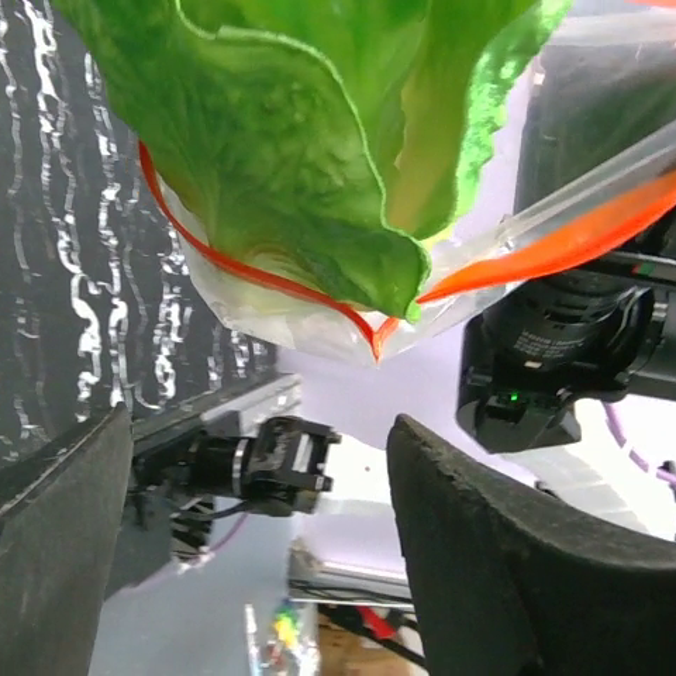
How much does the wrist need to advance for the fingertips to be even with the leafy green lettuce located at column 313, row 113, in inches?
1.2 in
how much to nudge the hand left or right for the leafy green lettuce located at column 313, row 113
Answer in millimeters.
right by 12 mm
